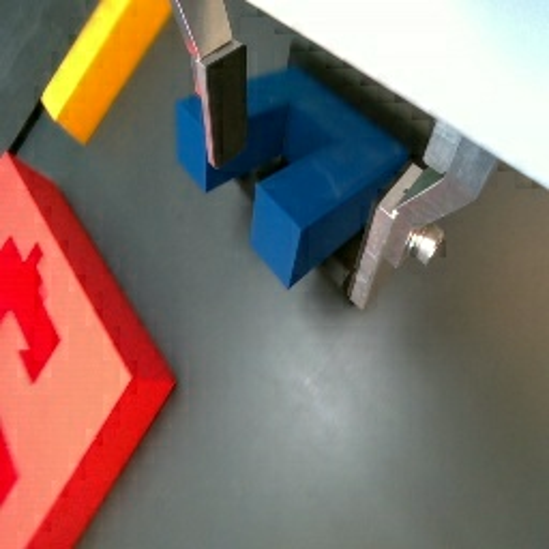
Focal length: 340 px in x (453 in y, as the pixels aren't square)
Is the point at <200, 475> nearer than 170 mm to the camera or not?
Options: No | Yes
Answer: No
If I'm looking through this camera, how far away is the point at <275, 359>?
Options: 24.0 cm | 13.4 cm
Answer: 24.0 cm
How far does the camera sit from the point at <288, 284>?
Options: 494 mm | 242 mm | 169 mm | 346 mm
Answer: 169 mm
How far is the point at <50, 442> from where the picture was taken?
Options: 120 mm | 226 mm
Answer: 226 mm
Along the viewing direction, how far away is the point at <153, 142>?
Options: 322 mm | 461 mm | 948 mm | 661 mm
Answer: 322 mm
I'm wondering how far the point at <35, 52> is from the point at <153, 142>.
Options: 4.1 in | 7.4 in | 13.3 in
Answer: 7.4 in
